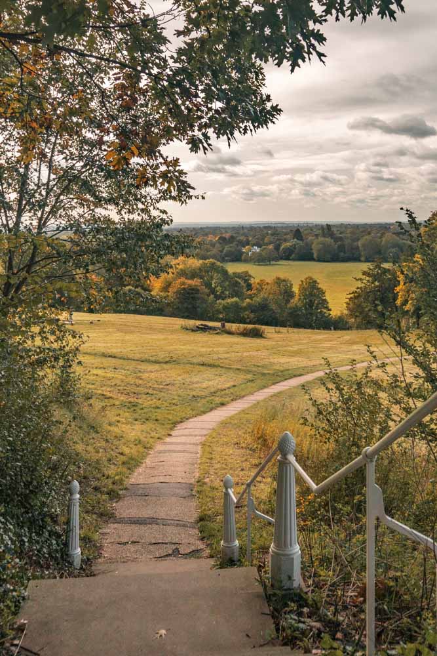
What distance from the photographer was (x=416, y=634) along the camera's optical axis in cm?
261

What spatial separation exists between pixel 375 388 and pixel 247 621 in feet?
17.7

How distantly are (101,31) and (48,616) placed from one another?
6025 millimetres

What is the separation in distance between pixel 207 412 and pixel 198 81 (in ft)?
47.6

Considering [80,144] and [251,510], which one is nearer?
[251,510]

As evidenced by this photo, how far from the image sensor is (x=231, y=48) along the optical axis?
4.16m

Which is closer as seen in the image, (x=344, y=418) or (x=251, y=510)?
(x=251, y=510)

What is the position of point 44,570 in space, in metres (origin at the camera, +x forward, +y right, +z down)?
(5.03, -1.83, 2.55)

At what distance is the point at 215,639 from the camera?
3.04 meters

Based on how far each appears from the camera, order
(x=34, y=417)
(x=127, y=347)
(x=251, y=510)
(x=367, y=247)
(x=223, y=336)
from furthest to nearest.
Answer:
(x=367, y=247), (x=223, y=336), (x=127, y=347), (x=34, y=417), (x=251, y=510)

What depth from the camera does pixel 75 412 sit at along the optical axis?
13.0 meters

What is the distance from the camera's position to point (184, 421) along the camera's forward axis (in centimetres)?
1653

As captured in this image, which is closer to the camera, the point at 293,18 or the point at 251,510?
the point at 293,18

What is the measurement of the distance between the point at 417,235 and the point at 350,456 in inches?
139

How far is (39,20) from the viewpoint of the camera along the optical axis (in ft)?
10.8

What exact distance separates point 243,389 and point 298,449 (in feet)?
44.2

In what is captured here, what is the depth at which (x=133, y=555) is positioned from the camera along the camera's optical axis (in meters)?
6.28

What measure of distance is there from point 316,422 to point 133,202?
28.1 feet

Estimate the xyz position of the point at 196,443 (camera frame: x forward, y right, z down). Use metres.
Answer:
(13.25, -0.60, 3.20)

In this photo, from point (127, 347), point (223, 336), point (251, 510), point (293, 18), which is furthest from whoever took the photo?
point (223, 336)

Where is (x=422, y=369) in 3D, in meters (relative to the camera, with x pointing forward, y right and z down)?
(7.09, 3.02, 0.61)

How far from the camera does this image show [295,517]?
350cm

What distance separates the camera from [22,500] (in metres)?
5.66
